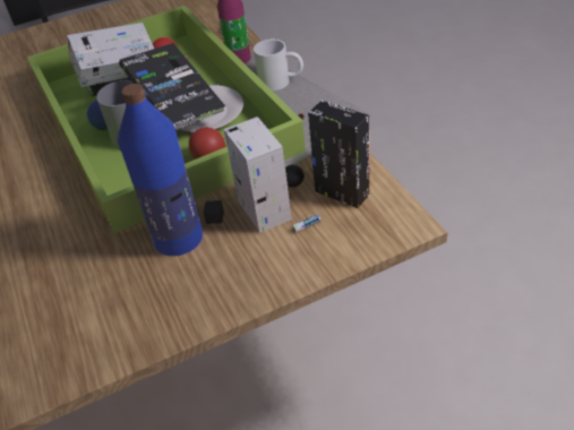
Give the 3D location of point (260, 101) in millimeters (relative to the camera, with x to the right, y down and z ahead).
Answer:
(-55, -239, 1350)

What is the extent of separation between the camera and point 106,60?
4.502 feet

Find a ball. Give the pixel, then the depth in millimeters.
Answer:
[293,175], 1176 millimeters

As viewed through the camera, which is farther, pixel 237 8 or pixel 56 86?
pixel 56 86

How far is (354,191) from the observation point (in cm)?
112.3

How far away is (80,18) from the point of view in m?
1.79

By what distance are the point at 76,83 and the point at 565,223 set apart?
146.5cm

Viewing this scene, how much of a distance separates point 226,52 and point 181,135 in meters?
0.23

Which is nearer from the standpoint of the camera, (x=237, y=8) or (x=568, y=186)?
(x=237, y=8)

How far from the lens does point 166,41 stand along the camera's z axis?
1513 mm

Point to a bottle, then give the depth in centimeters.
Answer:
[232,15], 144.3 centimeters

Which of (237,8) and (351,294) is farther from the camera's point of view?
(351,294)

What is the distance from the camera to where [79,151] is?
122.3 centimetres

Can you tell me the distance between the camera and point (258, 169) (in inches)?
40.76

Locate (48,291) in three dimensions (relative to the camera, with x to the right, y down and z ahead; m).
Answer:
(-0.400, 0.128, 1.080)

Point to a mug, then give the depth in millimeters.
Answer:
(274, 63), 1395 millimeters

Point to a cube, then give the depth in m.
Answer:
[213,212], 1.137 m

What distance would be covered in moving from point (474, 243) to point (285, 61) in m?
0.89

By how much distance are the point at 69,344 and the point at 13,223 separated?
0.33 metres

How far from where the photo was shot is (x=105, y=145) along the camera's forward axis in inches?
53.12

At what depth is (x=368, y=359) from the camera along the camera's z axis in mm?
1699
